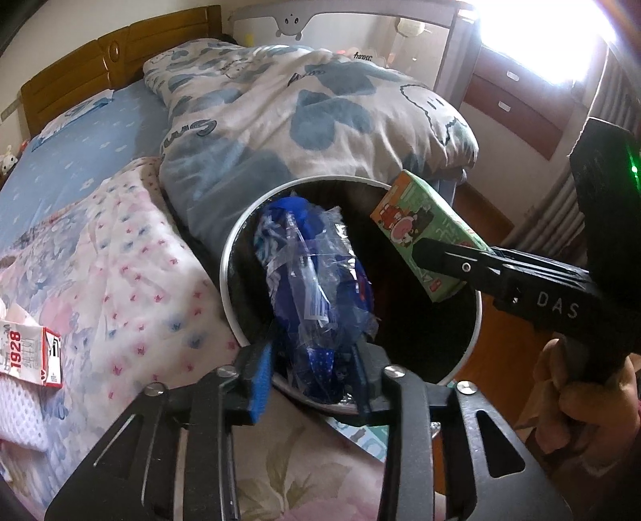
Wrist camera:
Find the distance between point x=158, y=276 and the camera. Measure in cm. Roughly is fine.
17 centimetres from the camera.
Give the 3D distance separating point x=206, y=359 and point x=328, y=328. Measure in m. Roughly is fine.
Roughly 0.09 metres in a straight line.
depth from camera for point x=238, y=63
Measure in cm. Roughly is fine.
Its depth is about 68 centimetres.
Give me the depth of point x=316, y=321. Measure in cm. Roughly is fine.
I'd estimate 10 centimetres.
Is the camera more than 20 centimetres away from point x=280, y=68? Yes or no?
yes
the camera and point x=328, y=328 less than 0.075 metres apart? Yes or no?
no
